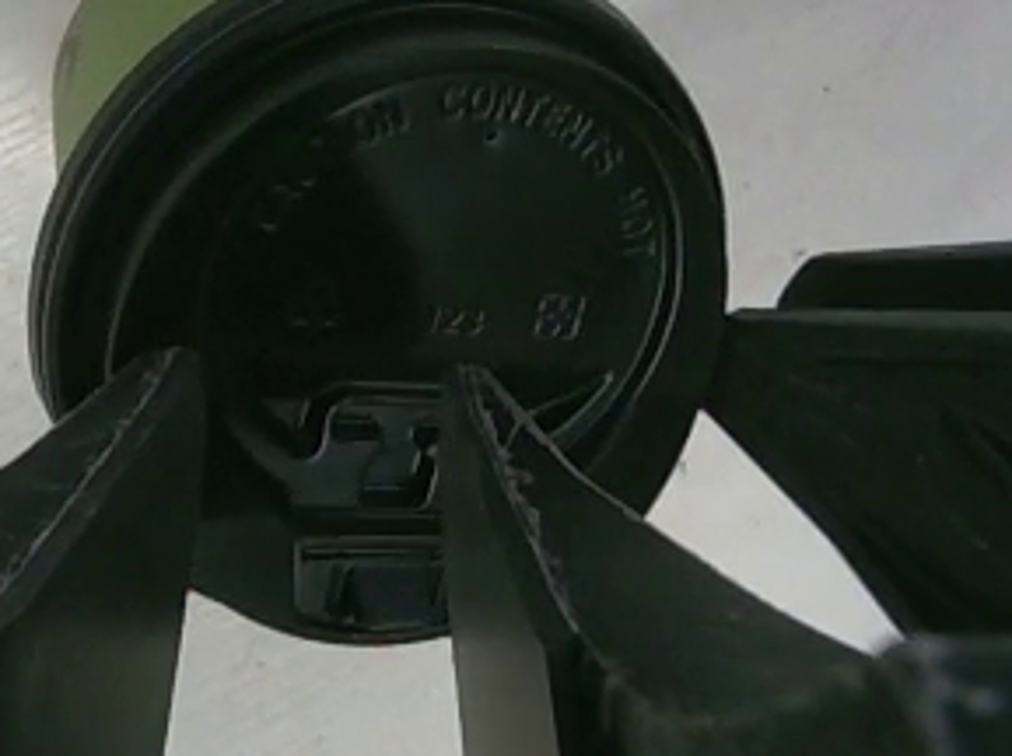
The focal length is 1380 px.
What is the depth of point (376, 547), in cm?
16.8
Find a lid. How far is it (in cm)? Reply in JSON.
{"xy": [386, 232], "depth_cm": 15.6}
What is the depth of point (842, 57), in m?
0.312
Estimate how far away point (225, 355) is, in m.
0.156
